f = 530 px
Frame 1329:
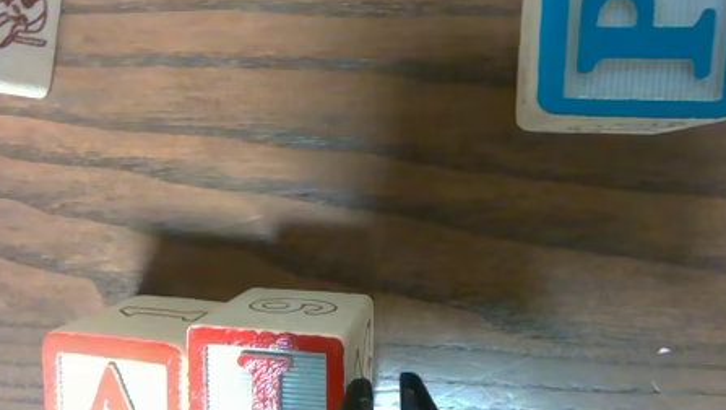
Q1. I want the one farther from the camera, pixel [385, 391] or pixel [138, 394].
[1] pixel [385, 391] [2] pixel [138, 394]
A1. 1

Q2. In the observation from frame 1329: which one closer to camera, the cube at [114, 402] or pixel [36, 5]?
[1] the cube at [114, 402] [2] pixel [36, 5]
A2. 1

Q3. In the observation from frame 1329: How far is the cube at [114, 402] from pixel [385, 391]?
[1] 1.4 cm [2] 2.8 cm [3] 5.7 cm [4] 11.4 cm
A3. 3

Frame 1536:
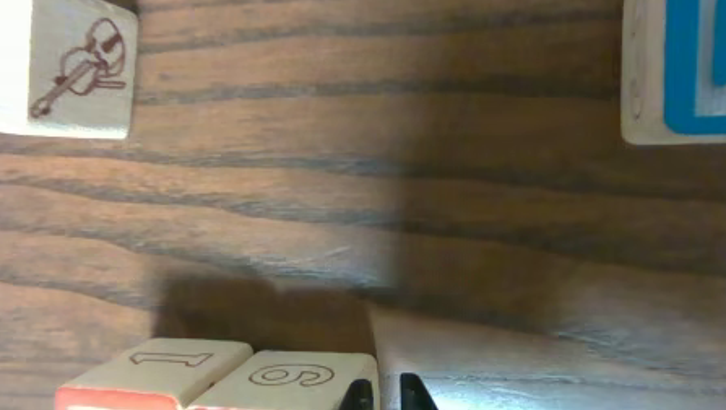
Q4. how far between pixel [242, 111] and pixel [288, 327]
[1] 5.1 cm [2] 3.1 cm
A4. 1

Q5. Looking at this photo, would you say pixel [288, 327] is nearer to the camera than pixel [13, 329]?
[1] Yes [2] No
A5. 1

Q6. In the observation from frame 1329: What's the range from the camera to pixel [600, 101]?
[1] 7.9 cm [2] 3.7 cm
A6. 1

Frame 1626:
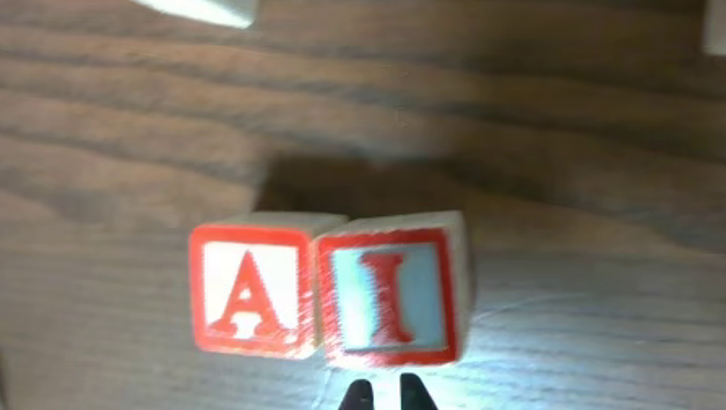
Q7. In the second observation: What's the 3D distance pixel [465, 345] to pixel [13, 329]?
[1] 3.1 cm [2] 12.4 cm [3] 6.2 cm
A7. 2

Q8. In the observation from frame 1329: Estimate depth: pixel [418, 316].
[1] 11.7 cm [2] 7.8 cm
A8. 1

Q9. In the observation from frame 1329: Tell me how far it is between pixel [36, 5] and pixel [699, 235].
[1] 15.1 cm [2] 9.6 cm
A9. 1

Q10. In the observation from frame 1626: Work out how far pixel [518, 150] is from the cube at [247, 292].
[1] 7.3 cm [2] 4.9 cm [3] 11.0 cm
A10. 1

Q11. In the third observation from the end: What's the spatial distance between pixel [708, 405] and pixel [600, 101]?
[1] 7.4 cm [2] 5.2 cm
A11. 1

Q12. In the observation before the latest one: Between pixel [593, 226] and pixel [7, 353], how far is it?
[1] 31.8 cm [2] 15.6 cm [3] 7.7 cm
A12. 2

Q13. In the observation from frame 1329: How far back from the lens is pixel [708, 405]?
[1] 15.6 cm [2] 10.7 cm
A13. 2

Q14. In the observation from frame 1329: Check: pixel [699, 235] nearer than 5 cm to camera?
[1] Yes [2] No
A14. 2

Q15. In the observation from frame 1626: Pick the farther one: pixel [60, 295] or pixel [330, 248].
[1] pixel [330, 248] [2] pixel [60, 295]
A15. 2

